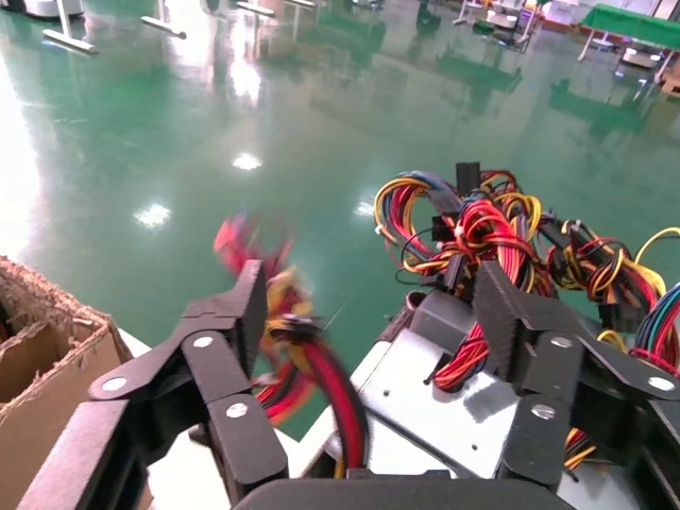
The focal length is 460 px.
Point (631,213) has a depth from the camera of 9.3 feet.
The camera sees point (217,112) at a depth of 9.4 feet.
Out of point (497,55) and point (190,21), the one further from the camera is point (497,55).
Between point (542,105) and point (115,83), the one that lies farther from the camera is point (542,105).
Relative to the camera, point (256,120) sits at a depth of 9.4 feet.
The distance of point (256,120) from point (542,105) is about 8.6 feet.
